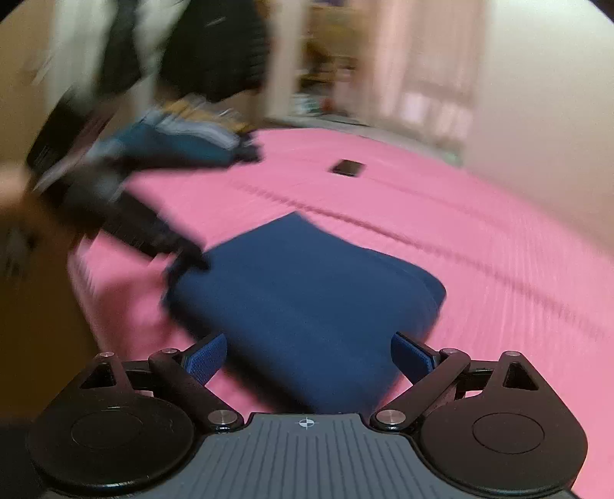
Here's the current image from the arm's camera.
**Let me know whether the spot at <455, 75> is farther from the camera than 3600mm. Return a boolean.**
false

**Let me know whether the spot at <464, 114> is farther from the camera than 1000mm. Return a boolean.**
true

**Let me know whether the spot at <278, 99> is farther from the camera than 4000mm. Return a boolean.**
false

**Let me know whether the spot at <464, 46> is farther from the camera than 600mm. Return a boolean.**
true

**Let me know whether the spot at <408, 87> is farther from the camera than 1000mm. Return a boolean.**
true

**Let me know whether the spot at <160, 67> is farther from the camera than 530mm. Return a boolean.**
true

